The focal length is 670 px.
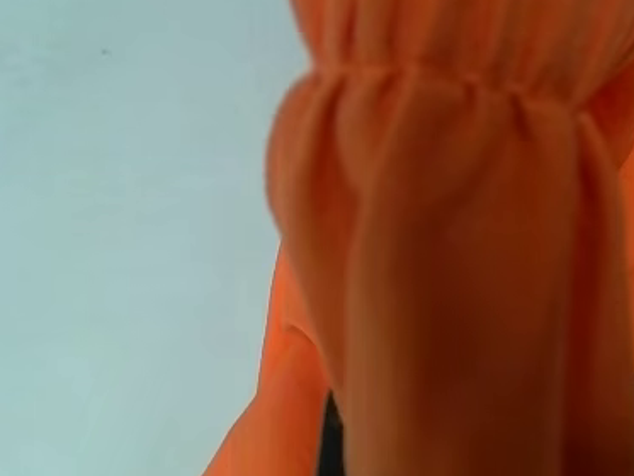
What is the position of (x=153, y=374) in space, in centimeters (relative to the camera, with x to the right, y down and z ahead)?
(-4.9, 4.2, 21.1)

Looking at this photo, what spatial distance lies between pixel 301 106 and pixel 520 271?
3.2 cm

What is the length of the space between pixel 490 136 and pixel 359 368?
0.03 m

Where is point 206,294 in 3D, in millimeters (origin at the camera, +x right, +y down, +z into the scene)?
(-34, 18, 217)

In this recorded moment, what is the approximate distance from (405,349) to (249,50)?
20.4 centimetres

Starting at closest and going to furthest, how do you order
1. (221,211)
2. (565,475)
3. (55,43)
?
(565,475), (221,211), (55,43)

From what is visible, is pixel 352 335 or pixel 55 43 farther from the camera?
pixel 55 43

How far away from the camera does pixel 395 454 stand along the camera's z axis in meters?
0.07

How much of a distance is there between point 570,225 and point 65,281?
199 mm

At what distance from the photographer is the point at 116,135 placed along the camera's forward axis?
0.26m

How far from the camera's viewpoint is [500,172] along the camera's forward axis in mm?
72

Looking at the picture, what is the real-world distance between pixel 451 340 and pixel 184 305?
158 millimetres

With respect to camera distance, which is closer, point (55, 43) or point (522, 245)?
point (522, 245)

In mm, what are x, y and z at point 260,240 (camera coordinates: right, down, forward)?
(-18, 1, 218)

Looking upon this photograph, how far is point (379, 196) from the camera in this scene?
0.237 ft

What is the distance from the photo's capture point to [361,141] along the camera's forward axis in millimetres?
74

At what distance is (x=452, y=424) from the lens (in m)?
0.07

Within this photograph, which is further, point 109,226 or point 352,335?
point 109,226

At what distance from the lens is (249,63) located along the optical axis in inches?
9.90

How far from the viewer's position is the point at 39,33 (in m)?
0.30

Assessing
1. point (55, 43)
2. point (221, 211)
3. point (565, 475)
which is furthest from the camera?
point (55, 43)

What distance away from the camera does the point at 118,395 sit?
0.21m

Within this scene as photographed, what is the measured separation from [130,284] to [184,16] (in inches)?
4.49
